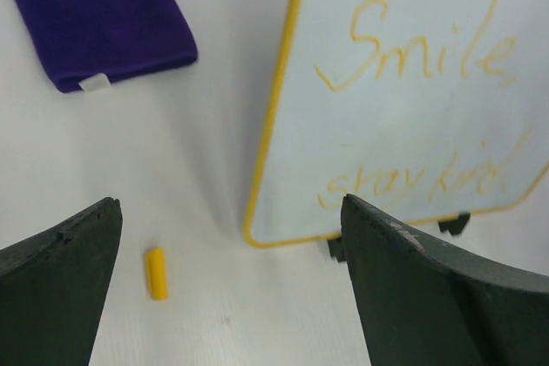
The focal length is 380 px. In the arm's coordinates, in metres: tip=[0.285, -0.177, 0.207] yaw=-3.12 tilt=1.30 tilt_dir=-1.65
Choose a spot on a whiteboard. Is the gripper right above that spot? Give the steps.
Whiteboard: at (435, 89)
Where the gripper would land: (159, 263)
Error right in the picture ≈ 0.183 m
Error up in the picture ≈ 0.119 m
Picture right, in the arm's axes = (cos(yaw), sin(yaw)) = (cos(-3.12), sin(-3.12)) = (-1.000, -0.022)
Picture up, in the arm's axes = (-sin(yaw), cos(yaw)) = (0.022, -1.000)
Move = error right × picture right + error up × picture up = 0.183 × (-1.000, -0.022) + 0.119 × (0.022, -1.000) = (-0.180, -0.123) m
New position = tip + move = (0.285, -0.177) + (-0.180, -0.123) = (0.105, -0.300) m
Distance to move = √((-0.180)² + (-0.123)²) = 0.218 m
Lined up (within 0.02 m)? 0.218 ≥ 0.02, so no
